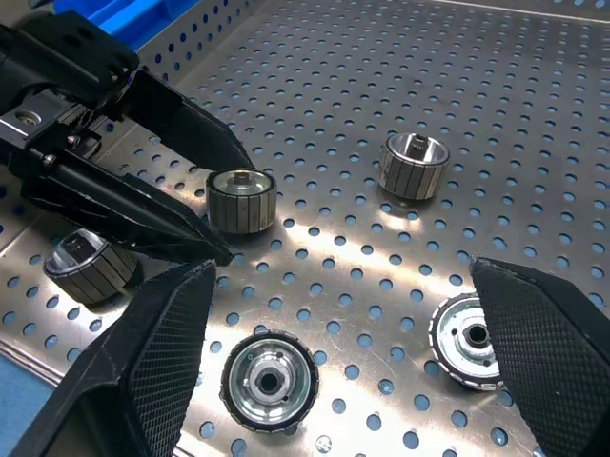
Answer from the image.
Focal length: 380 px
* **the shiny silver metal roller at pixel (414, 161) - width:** 1.4 inches
